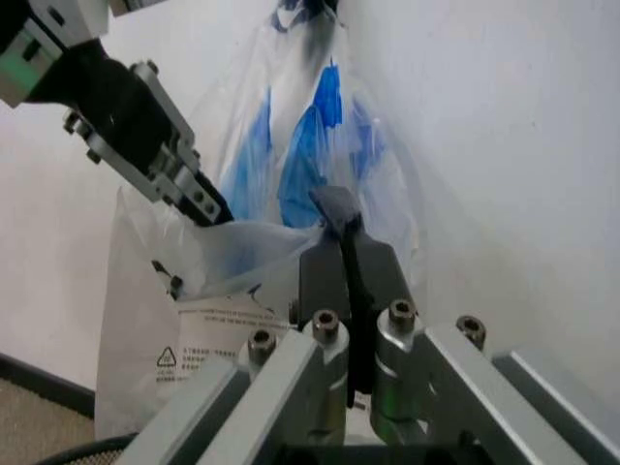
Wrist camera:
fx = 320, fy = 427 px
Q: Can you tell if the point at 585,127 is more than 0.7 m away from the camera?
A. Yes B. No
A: B. No
